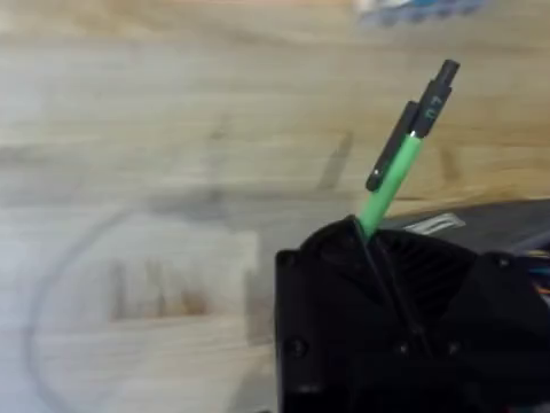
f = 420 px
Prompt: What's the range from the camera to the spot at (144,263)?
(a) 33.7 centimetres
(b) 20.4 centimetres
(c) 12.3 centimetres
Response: (a) 33.7 centimetres

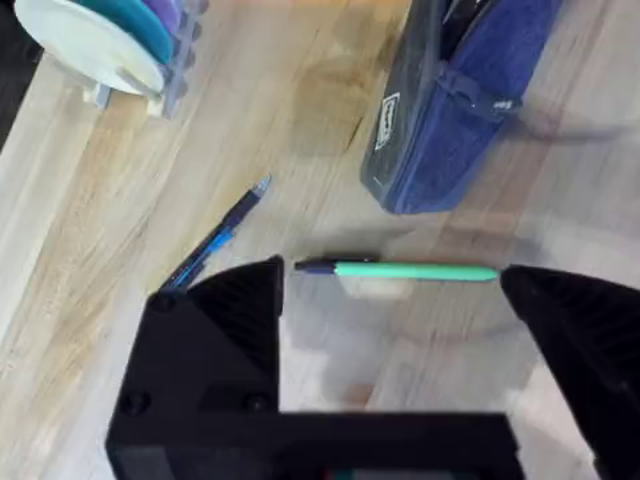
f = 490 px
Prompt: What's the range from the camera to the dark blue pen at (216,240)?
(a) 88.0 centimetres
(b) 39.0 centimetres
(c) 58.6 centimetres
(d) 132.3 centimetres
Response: (b) 39.0 centimetres

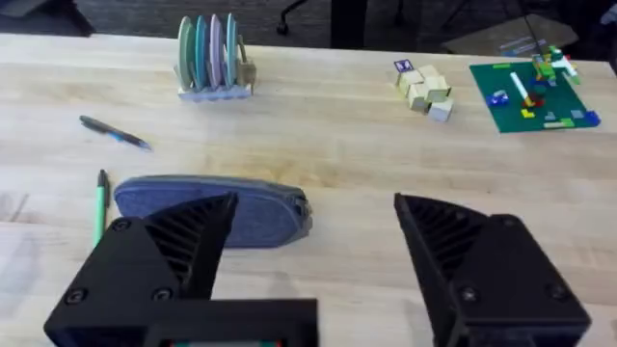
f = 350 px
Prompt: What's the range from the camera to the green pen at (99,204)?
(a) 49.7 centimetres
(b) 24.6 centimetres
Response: (a) 49.7 centimetres

